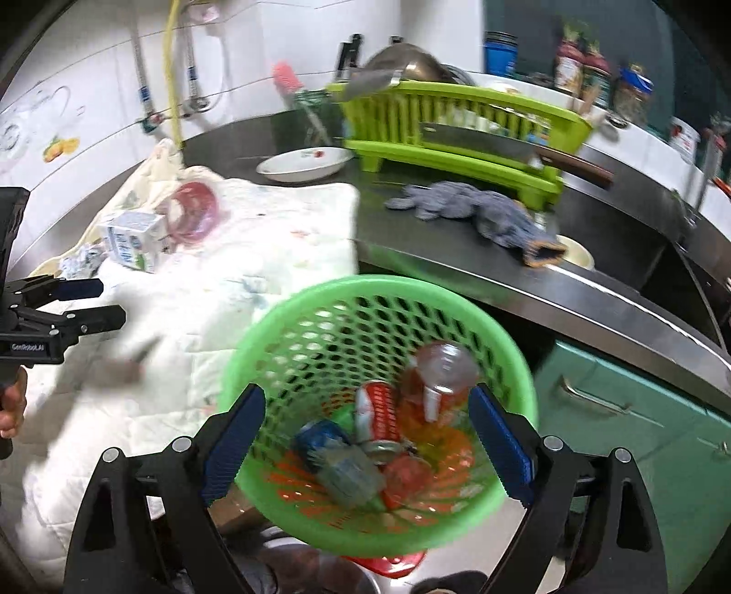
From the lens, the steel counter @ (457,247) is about 0.300 metres away.
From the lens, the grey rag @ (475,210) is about 0.311 metres away.
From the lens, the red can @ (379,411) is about 0.357 metres away.
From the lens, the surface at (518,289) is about 0.251 metres away.
